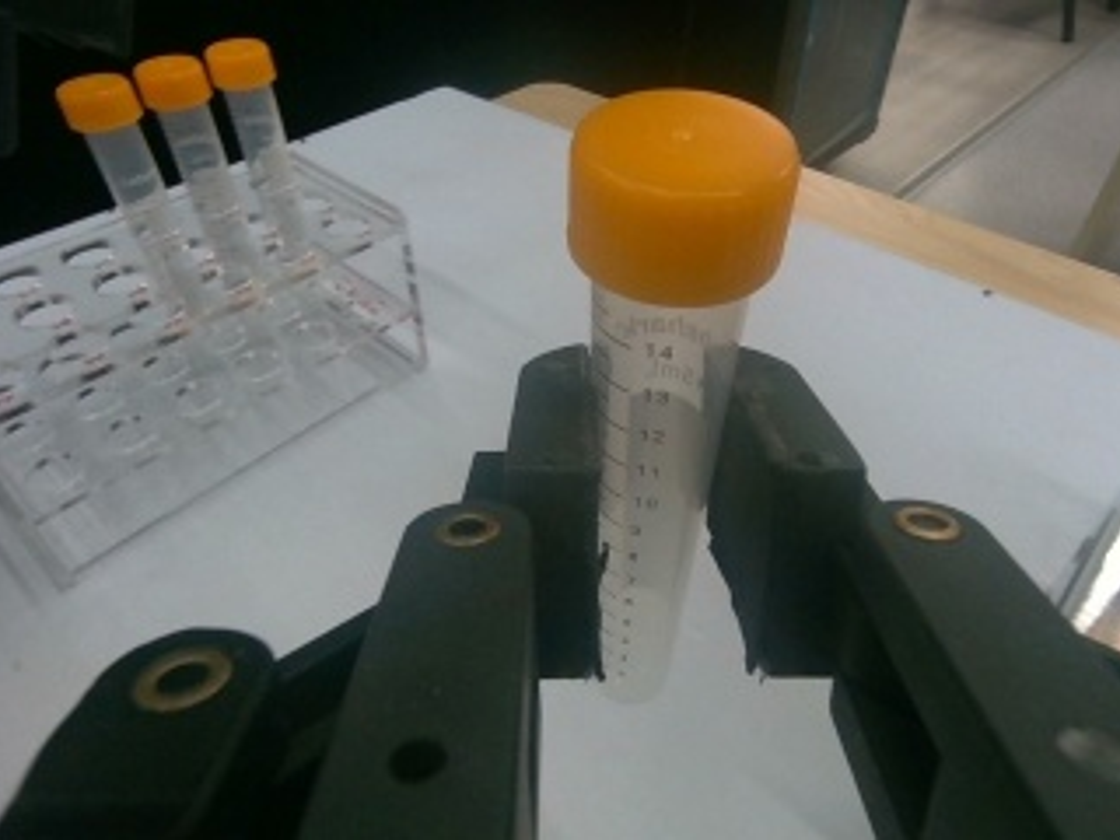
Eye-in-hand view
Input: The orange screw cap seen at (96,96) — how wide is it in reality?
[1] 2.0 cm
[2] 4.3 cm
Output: 1
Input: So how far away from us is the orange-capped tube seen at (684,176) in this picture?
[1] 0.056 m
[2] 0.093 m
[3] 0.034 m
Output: 1
